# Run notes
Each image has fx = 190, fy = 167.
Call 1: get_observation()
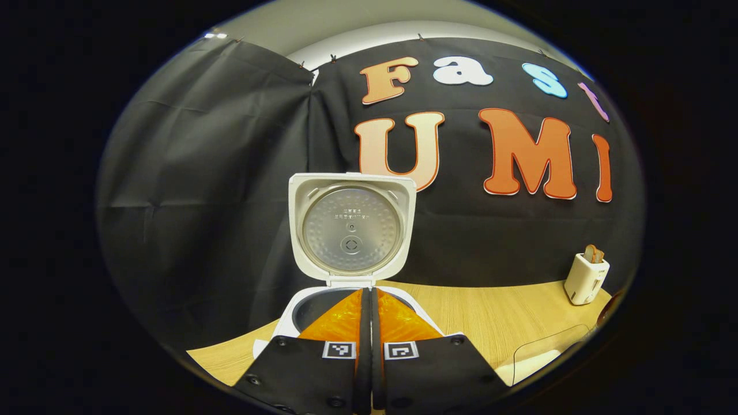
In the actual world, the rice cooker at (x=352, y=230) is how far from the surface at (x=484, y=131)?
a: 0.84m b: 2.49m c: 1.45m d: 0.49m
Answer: d
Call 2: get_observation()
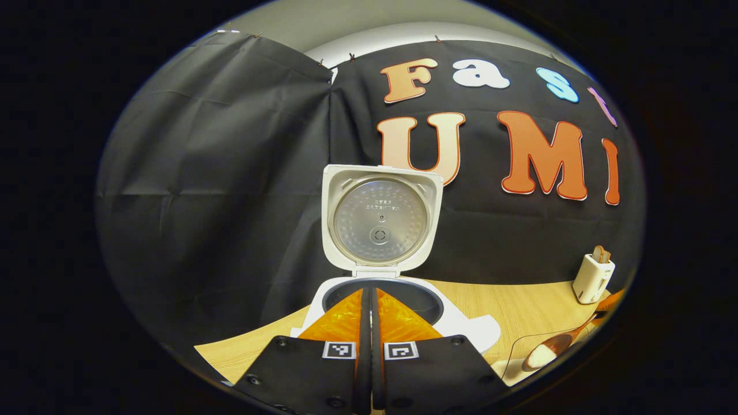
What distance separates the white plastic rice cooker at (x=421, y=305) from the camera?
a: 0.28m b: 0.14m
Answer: a
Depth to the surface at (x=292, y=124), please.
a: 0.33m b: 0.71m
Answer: b
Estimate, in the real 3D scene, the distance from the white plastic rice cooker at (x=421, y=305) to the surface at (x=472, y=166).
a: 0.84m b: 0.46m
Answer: b
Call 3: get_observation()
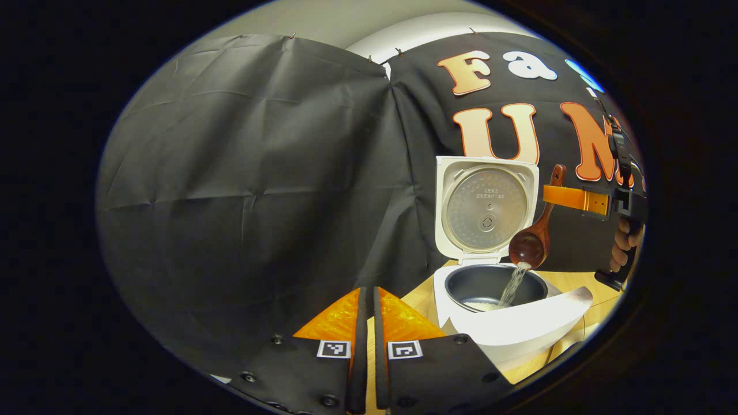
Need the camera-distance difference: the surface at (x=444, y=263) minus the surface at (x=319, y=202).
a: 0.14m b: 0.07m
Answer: a
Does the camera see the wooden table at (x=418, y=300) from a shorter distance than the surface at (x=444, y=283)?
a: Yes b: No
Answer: b
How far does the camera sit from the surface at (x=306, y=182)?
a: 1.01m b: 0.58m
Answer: b
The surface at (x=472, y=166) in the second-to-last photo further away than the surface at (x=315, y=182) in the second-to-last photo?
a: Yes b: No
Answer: b
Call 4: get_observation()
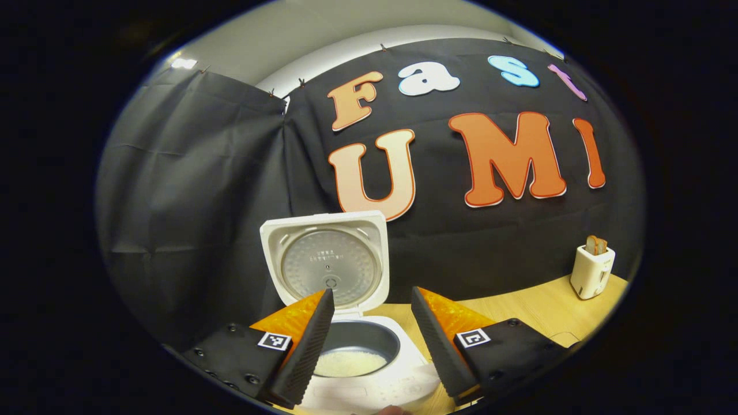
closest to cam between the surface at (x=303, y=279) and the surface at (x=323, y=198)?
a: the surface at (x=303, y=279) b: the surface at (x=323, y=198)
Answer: a
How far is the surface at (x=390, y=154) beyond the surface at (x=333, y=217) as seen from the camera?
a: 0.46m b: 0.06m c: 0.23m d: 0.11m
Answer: c
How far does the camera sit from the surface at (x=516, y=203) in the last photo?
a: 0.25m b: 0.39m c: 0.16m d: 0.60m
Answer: b
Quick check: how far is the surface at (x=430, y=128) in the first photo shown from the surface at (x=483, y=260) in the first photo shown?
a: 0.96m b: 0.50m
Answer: b
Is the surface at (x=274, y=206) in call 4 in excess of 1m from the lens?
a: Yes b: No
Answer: b
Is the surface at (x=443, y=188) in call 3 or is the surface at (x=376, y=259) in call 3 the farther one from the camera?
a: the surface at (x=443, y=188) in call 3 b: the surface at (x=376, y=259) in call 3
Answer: b
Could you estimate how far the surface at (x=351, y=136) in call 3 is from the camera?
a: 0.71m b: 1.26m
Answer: a
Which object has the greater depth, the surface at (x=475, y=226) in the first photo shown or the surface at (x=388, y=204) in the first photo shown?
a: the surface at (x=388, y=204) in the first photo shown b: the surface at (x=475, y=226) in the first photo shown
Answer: b
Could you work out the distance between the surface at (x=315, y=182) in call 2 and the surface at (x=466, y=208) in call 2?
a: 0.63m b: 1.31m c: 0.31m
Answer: a
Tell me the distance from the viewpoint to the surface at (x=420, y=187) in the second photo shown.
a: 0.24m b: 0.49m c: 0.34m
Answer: c
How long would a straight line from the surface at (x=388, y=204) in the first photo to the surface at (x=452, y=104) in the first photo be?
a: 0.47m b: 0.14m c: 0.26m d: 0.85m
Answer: a
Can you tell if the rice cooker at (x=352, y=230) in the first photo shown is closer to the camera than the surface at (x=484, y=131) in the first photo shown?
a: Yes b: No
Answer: a
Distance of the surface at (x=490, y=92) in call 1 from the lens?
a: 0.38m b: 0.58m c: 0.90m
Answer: a
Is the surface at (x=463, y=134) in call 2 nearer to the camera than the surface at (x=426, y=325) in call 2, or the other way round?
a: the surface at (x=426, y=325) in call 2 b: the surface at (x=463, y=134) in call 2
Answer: a
